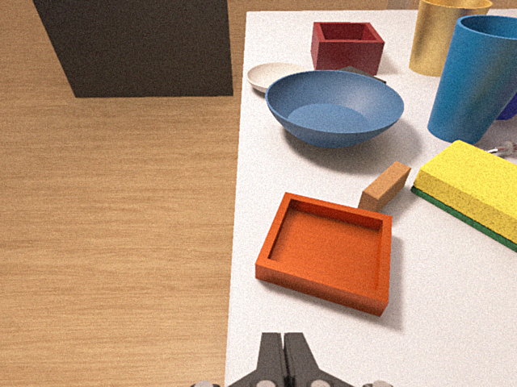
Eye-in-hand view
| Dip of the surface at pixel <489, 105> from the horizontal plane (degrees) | 84 |
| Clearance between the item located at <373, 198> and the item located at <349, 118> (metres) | 0.030 |
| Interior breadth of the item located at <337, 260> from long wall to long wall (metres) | 0.057 |
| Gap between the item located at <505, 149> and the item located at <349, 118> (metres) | 0.078 |
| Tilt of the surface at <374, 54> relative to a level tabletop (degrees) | 90 |
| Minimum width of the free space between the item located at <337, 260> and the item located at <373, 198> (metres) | 0.009 |
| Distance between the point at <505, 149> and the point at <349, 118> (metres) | 0.148 |
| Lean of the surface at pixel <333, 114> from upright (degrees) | 90 |
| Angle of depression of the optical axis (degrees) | 43 |
